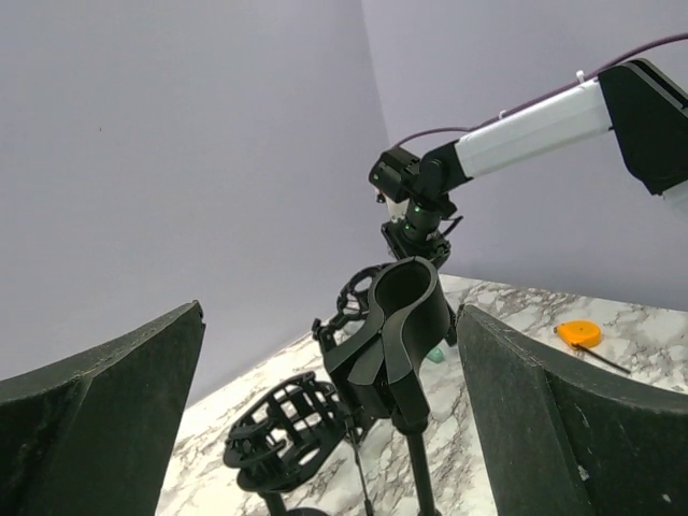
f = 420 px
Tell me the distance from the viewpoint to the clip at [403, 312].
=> Approximately 9.5 inches.
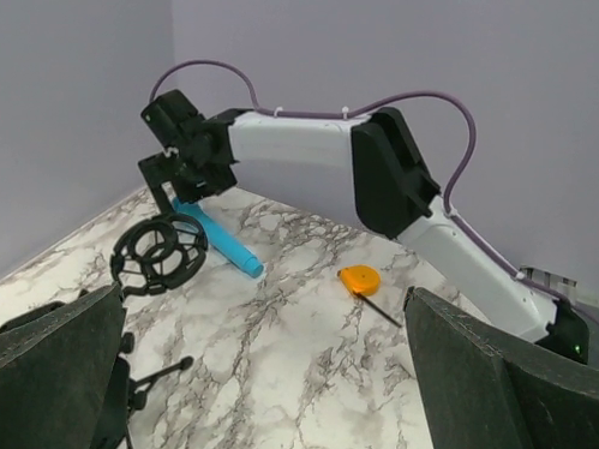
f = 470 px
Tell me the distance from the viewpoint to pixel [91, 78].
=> Approximately 30.4 inches.
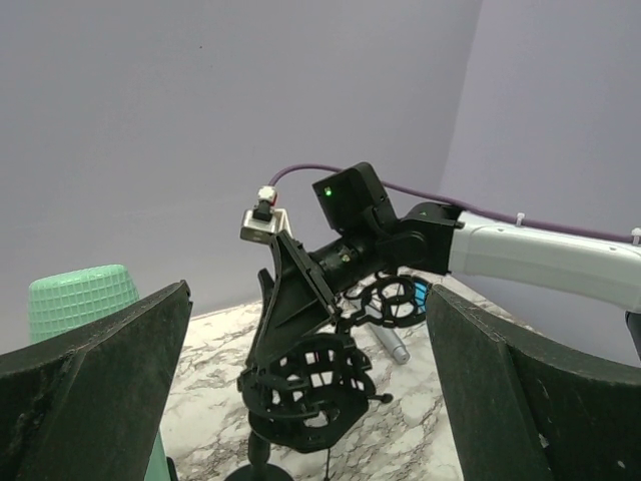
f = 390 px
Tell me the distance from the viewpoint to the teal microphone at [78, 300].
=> Approximately 6.1 inches.
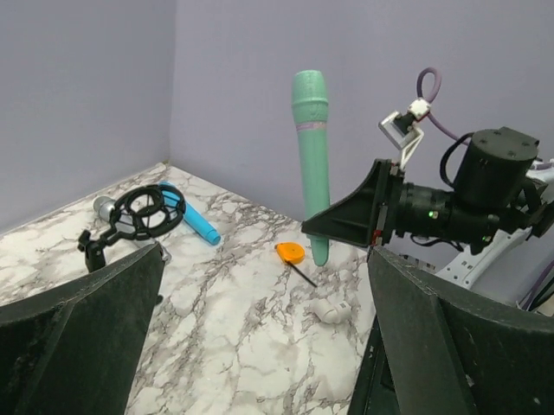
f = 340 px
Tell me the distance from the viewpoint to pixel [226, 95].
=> Approximately 35.2 inches.
